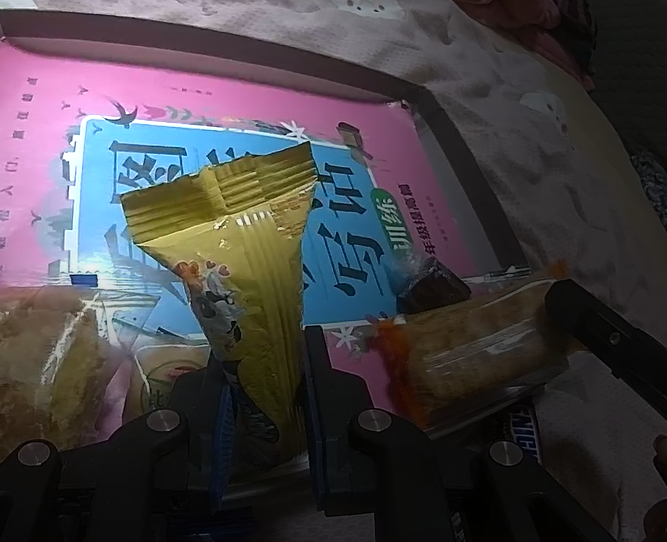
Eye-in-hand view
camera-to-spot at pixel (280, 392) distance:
3.8 in
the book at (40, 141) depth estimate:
5.9 in
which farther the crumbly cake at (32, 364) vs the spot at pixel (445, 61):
the spot at pixel (445, 61)
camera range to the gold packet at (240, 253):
3.2 in
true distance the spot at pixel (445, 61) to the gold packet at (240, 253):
15.5 in
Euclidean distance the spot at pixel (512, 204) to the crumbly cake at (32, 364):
12.7 in
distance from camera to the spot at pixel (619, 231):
17.3 in
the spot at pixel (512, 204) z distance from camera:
12.3 in
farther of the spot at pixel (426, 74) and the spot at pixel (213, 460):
the spot at pixel (426, 74)
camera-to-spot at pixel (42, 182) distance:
5.7 in
